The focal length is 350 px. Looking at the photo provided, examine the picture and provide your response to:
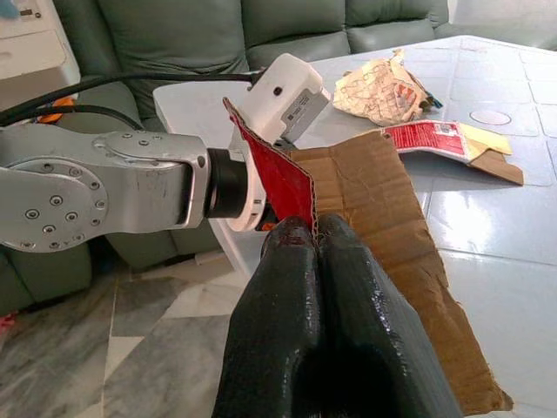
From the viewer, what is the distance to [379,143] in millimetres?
147

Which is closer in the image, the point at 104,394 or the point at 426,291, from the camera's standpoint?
the point at 426,291

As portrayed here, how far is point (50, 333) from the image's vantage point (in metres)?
1.038

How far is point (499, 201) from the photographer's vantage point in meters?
0.314

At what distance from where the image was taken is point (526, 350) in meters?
0.201

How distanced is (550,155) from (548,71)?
339 mm

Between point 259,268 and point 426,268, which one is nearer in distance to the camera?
point 259,268

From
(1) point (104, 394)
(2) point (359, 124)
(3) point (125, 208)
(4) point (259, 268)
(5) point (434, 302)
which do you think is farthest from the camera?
(1) point (104, 394)

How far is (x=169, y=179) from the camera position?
19.9cm

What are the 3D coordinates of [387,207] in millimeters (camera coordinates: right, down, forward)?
(42, 1, 133)

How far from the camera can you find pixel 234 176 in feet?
0.724

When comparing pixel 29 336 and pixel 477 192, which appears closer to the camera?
pixel 477 192

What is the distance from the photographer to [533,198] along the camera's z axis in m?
0.316

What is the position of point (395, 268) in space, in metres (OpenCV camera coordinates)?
(0.041, 0.022, 0.120)

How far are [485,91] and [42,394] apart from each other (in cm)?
118.2

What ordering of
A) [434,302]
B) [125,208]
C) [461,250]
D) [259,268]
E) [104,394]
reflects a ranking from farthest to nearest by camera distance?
1. [104,394]
2. [461,250]
3. [125,208]
4. [434,302]
5. [259,268]

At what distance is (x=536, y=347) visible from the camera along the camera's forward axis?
0.201 metres

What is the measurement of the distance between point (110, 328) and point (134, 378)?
0.190 meters

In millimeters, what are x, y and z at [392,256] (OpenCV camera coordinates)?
(40, 18, 123)

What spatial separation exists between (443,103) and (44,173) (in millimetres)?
503

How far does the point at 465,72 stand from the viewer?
619mm

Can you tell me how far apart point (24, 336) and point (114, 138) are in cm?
114.0

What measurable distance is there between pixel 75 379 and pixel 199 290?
0.395m
